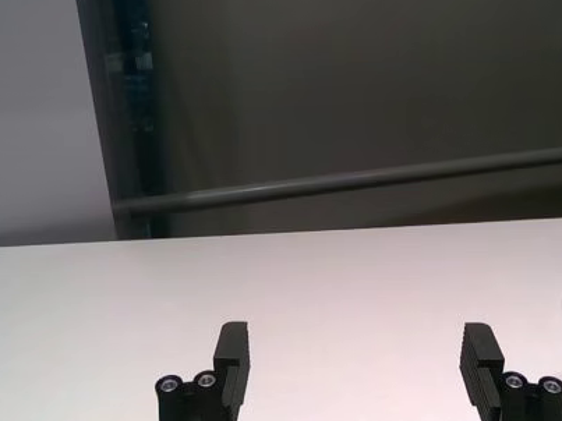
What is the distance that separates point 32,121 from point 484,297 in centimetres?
39.2

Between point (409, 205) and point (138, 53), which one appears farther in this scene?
point (409, 205)

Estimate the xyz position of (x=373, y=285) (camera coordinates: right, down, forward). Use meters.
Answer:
(0.068, 0.055, 0.403)

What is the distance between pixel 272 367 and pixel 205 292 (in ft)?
0.344

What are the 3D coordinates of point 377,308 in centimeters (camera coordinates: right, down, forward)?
(6.6, 6.7, 37.3)

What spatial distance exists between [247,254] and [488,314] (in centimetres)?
19.9

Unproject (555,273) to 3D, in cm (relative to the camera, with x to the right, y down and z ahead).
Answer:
(20.9, 4.9, 40.0)

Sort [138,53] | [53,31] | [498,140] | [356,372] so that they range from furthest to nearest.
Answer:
[498,140] → [138,53] → [53,31] → [356,372]

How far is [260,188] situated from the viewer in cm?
78.3

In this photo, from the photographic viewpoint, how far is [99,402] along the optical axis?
0.308 m

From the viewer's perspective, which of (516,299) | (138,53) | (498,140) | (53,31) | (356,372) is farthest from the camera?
(498,140)

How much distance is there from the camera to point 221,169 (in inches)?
36.30

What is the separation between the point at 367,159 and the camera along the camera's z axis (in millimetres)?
945

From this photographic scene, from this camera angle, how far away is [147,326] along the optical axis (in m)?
0.372

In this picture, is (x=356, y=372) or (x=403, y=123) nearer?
(x=356, y=372)

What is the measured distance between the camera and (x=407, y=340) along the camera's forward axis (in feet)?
1.109

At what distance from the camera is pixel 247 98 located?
34.45 inches

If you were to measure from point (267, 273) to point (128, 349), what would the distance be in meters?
0.121

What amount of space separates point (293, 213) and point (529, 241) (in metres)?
0.558

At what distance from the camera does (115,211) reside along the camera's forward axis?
534 mm

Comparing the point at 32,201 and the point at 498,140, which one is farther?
the point at 498,140

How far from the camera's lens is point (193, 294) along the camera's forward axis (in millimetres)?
407

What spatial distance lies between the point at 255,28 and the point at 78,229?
452 mm
